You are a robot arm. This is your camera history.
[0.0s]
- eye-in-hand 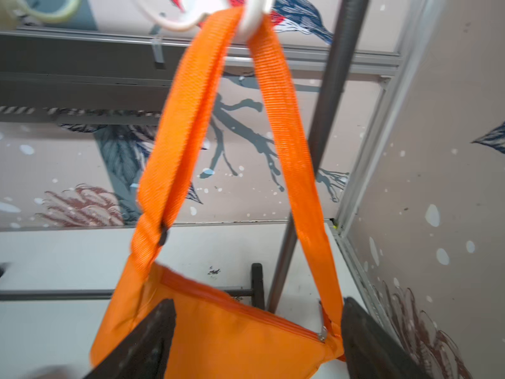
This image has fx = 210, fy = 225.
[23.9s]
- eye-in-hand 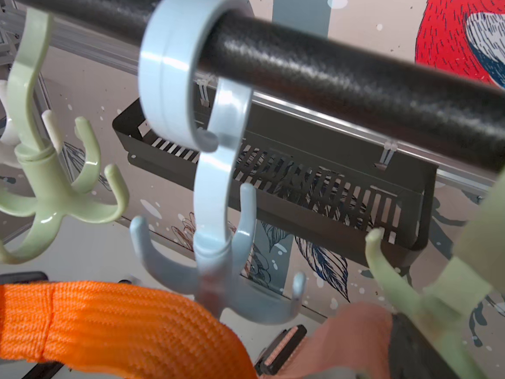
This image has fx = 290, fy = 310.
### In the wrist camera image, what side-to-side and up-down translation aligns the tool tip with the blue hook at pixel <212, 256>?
3.2 cm to the left, 0.5 cm up

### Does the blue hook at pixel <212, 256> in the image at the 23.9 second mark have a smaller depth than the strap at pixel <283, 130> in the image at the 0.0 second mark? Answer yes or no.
Yes

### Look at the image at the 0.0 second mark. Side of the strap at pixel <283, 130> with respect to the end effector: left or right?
Right

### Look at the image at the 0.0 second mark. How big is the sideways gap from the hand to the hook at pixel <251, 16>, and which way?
0.4 cm to the left

